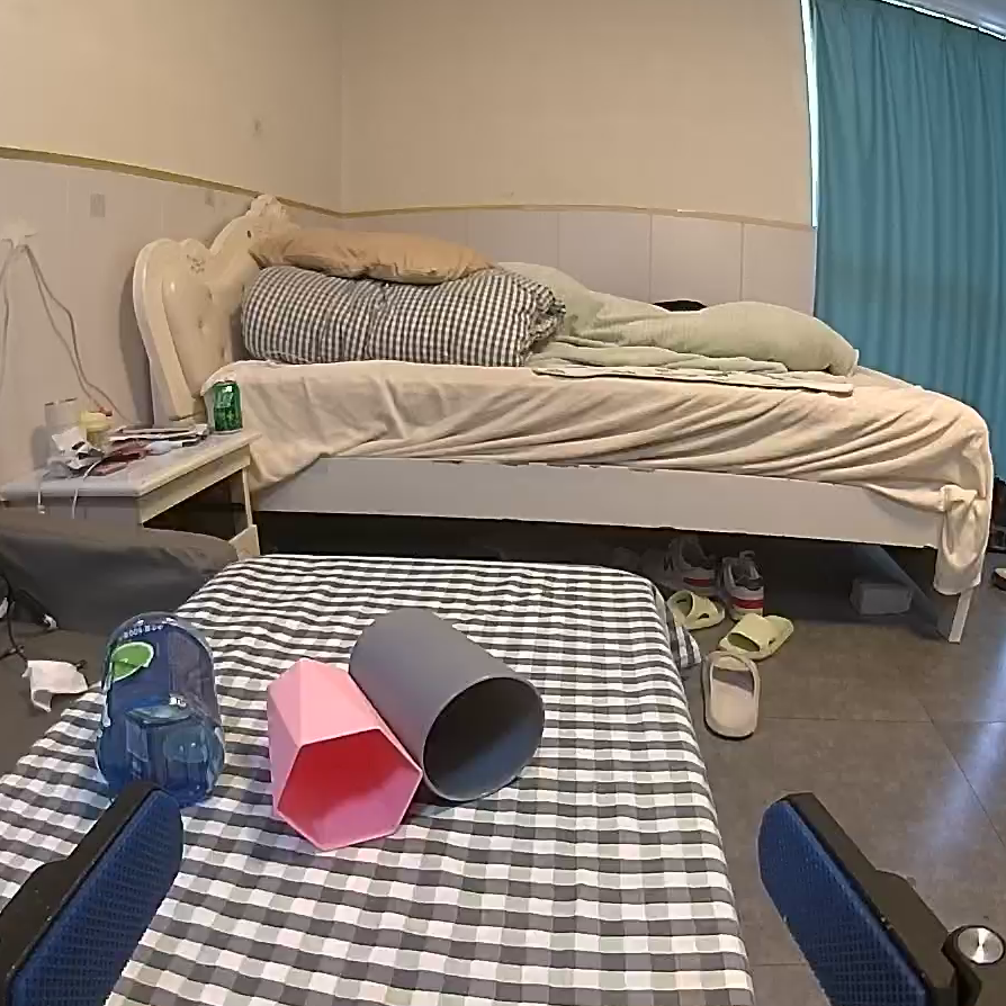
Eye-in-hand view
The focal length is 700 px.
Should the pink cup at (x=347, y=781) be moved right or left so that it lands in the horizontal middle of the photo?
right
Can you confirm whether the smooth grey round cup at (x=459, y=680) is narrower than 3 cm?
no
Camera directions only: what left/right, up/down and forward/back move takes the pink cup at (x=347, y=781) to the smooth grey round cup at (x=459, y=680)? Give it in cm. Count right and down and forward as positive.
5.2, -4.6, 1.4
